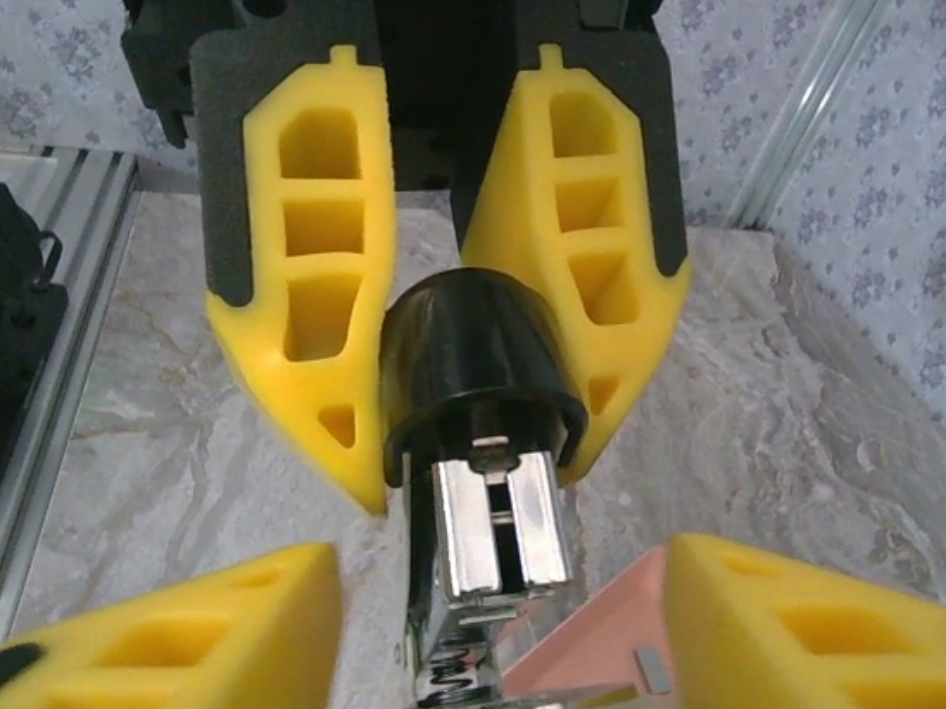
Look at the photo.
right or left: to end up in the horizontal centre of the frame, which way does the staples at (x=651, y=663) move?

Left

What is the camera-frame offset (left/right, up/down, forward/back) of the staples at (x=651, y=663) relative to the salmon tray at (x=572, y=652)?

Right 46mm / down 7mm / forward 1mm

